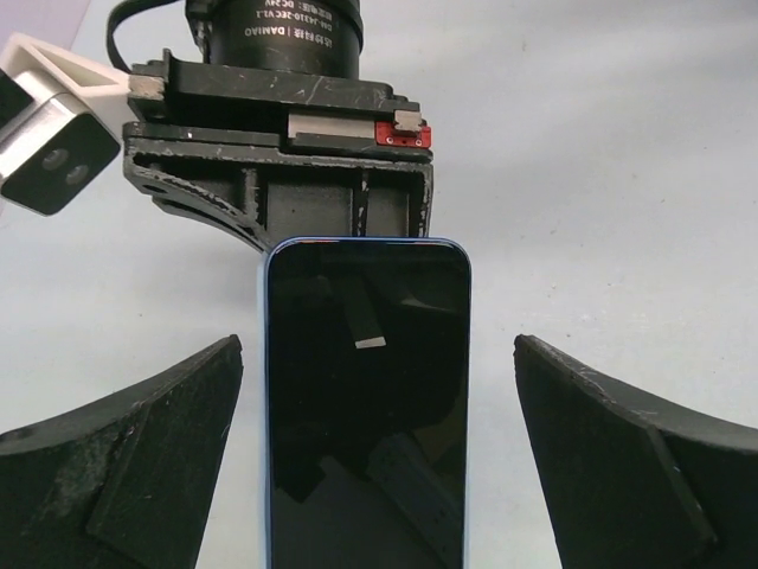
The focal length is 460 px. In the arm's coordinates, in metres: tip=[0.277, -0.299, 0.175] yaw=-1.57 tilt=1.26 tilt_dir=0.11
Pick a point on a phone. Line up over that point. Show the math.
Phone: pixel (367, 325)
Going straight down, the gripper lands at: (379, 344)
Gap right in the picture ≈ -0.003 m
Gap up in the picture ≈ 0.006 m
Picture right, in the arm's axes = (cos(yaw), sin(yaw)) = (cos(-1.57), sin(-1.57)) = (0.001, -1.000)
Picture up, in the arm's axes = (-sin(yaw), cos(yaw)) = (1.000, 0.001)
Move = gap right × picture right + gap up × picture up = -0.003 × (0.001, -1.000) + 0.006 × (1.000, 0.001) = (0.006, 0.003) m
Target = tip + move = (0.277, -0.299) + (0.006, 0.003) = (0.283, -0.296) m
Distance to move = √(0.006² + 0.003²) = 0.007 m
Lined up before moving (within 0.02 m)? 0.007 < 0.02, so yes
